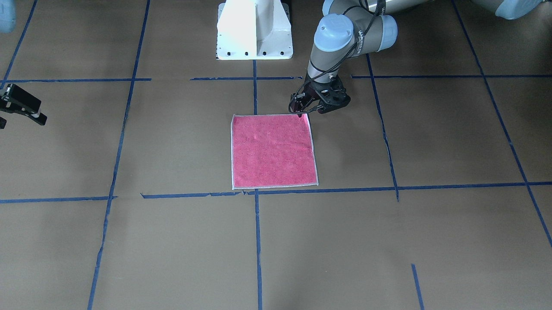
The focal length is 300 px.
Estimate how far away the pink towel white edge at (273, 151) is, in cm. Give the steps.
True size: about 24.9 cm
Opposite edges: (231, 151), (315, 151)
Size in the image = 315 - 231 = 84 px
Distance = focal length * true size / size in the image = 300 * 24.9 / 84 = 88.9 cm
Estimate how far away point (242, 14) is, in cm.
95.9
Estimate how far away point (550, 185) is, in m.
0.883
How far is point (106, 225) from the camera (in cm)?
78.1
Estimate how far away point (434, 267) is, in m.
0.776
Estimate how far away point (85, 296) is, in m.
0.710
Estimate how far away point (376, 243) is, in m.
0.790
